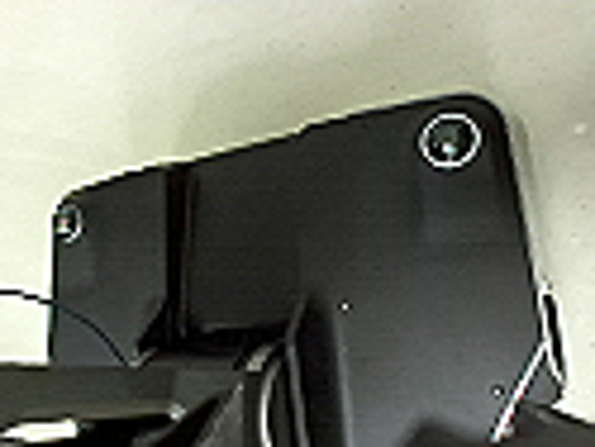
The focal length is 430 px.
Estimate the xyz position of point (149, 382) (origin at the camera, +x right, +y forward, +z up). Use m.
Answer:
(-0.104, 0.307, -0.113)

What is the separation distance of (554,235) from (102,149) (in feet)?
3.01

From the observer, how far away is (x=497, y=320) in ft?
1.25

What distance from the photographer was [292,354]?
40.6 cm

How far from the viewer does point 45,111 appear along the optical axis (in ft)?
3.52

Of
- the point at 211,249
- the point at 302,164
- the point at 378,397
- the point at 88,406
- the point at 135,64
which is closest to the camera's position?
the point at 88,406

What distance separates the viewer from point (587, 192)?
1.956 ft

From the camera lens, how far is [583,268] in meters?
0.59

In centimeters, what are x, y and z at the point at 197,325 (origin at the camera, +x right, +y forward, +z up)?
(-12.7, 55.2, -13.1)

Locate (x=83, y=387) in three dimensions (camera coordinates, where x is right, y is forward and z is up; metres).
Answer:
(-0.130, 0.265, -0.100)

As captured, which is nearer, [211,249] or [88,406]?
[88,406]

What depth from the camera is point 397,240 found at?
42.4 centimetres

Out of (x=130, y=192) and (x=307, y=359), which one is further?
(x=130, y=192)

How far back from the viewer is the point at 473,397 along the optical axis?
1.250 ft

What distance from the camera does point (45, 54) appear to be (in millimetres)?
1078

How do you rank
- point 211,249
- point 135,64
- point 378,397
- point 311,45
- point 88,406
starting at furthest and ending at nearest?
point 135,64
point 311,45
point 211,249
point 378,397
point 88,406

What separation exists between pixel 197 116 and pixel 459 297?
0.67m

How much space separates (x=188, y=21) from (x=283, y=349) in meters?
0.76

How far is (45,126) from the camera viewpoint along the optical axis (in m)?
1.07

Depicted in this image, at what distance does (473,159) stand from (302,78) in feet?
1.54

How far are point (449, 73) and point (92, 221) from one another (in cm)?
59.0

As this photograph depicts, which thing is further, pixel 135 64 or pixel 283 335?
pixel 135 64

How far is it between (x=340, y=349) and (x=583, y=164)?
1.484 ft
